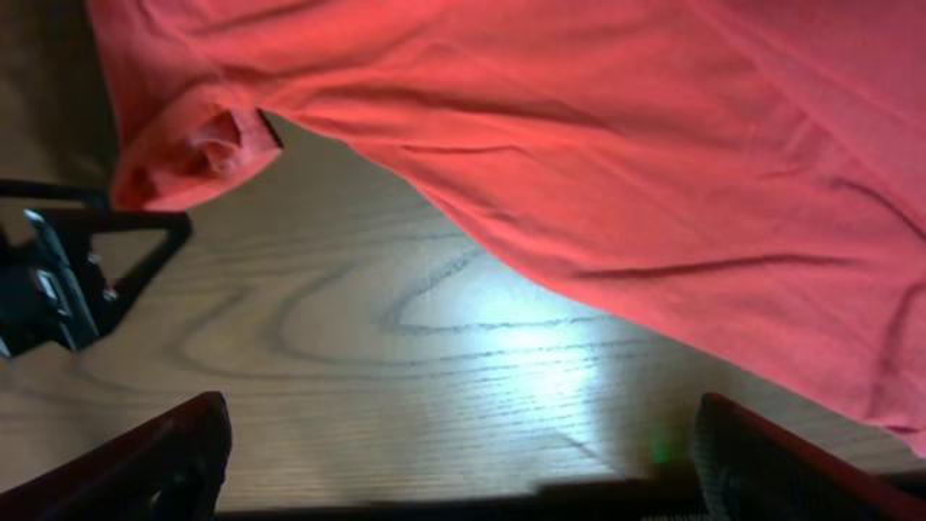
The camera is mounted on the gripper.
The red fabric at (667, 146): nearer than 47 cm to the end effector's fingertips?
yes
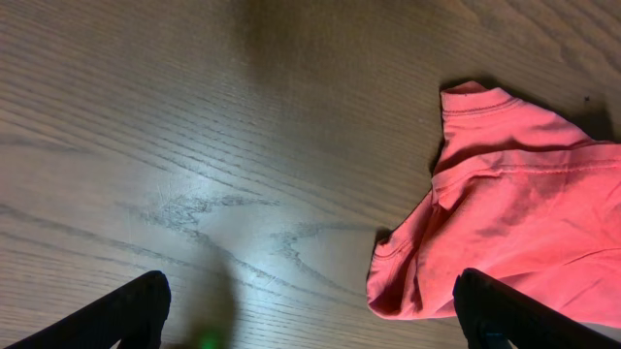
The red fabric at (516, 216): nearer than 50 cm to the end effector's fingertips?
yes
